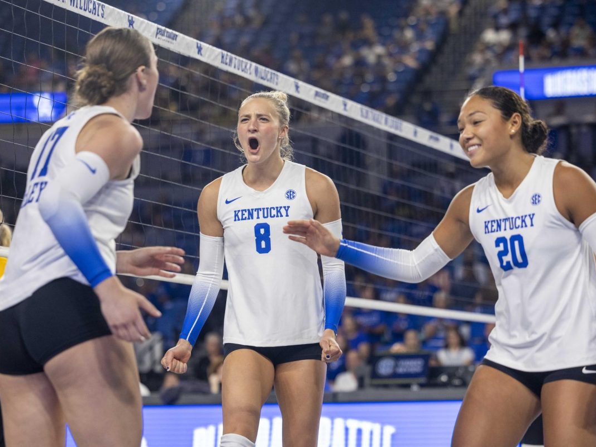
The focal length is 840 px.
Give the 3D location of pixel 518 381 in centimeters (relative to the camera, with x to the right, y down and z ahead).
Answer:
(94, 67, 357)

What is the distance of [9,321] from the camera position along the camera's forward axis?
107 inches

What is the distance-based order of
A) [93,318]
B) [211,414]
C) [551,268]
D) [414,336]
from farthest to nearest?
[414,336] → [211,414] → [551,268] → [93,318]

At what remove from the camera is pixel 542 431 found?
424cm

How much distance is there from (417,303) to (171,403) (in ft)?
22.3

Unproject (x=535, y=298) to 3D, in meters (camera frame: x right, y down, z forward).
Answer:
(1.01, 0.32, 3.57)

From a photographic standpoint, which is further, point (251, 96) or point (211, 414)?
point (211, 414)

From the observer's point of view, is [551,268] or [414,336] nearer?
[551,268]

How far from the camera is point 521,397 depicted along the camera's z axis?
11.7 feet

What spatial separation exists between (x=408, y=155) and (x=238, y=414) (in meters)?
10.7

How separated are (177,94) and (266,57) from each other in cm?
250

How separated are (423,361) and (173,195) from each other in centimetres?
730

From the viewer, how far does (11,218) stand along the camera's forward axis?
1273 centimetres

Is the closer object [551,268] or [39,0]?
[551,268]

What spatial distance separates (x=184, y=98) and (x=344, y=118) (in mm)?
4805

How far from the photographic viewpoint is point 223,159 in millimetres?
13859

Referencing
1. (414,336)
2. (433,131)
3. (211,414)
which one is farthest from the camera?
(433,131)

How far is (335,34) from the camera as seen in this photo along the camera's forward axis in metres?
21.0

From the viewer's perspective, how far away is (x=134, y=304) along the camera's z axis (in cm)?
258

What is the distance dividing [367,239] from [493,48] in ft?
25.2

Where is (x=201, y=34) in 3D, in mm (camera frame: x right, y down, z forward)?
(-2482, -4872, 21780)

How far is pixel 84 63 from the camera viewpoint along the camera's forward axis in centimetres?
311

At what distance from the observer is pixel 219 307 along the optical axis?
544 inches
